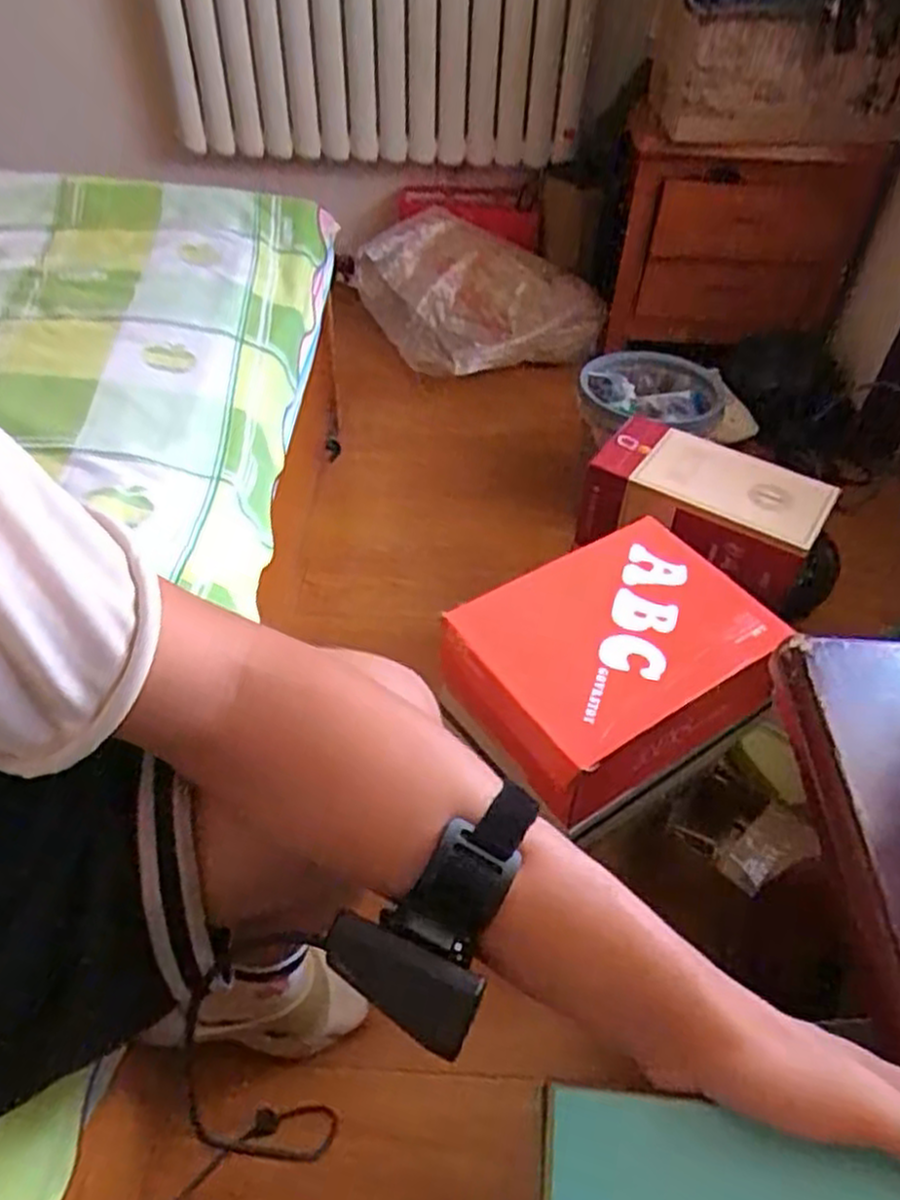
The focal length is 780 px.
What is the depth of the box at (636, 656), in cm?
83.7
